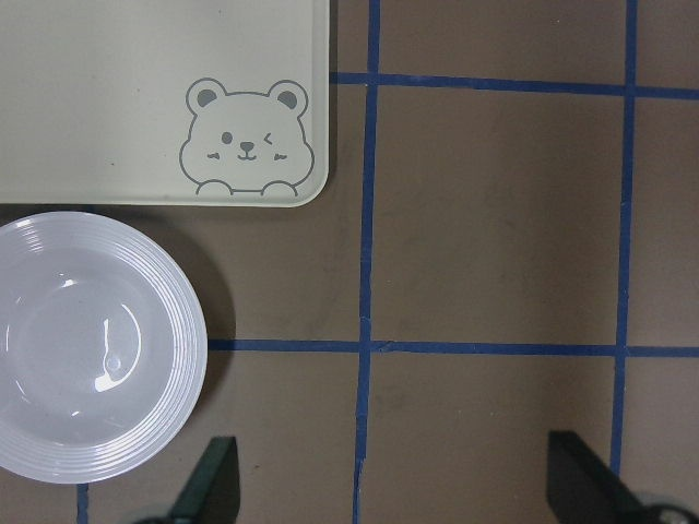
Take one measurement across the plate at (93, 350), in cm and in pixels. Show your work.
True size ≈ 21.9 cm
Opposite edges: (103, 217), (103, 479)
Apparent size = 479 − 217 = 262 px
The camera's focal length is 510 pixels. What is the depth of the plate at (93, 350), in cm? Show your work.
Depth = focal length × true size / apparent size = 510 × 21.9 / 262 = 42.6 cm
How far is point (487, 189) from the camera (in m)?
0.460
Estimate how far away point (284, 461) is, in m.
0.460
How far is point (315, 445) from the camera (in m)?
0.461
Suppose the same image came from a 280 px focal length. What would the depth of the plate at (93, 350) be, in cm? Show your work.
Depth = focal length × true size / apparent size = 280 × 21.9 / 262 = 23.4 cm
